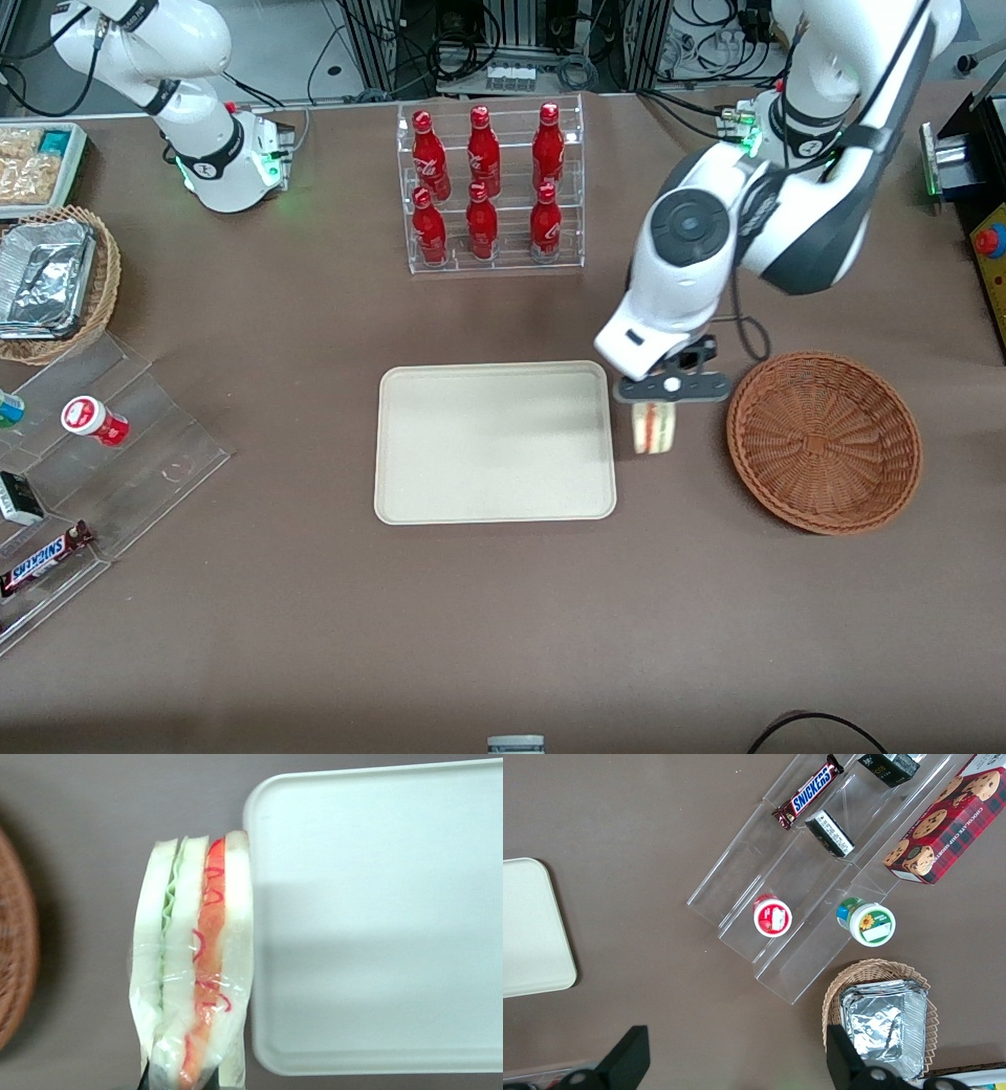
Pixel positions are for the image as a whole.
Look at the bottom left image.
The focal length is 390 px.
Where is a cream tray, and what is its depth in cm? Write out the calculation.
Pixel: (393, 913)
Opposite edges: (388, 767), (392, 1073)
Size in pixels = √((392 − 388)² + (1073 − 767)²) = 306 px
True size ≈ 26.9 cm
Distance from the camera = focal length × true size ÷ size in pixels = 390 × 26.9 ÷ 306 = 34.3 cm
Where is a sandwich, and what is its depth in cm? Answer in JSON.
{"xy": [189, 964], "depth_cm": 15.4}
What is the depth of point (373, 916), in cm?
33.8
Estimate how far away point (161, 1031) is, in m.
0.144
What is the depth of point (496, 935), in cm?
33.2
